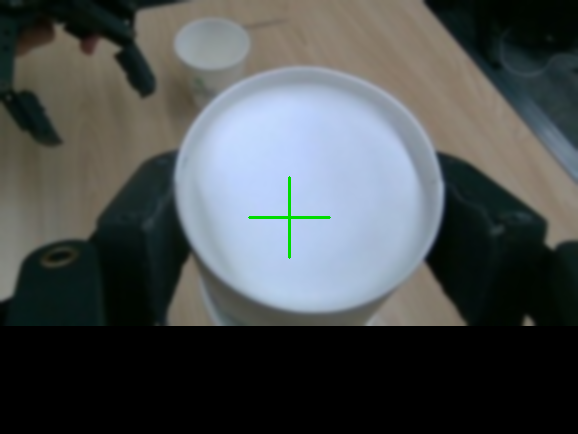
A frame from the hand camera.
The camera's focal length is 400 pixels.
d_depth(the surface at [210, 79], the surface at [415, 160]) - 11.1 inches
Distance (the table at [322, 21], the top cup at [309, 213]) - 19.3 inches
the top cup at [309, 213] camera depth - 3.3 inches
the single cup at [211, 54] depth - 16.7 inches
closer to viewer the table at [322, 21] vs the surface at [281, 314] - the surface at [281, 314]
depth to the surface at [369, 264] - 3.1 inches
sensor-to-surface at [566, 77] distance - 55.7 inches
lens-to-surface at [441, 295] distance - 13.8 inches
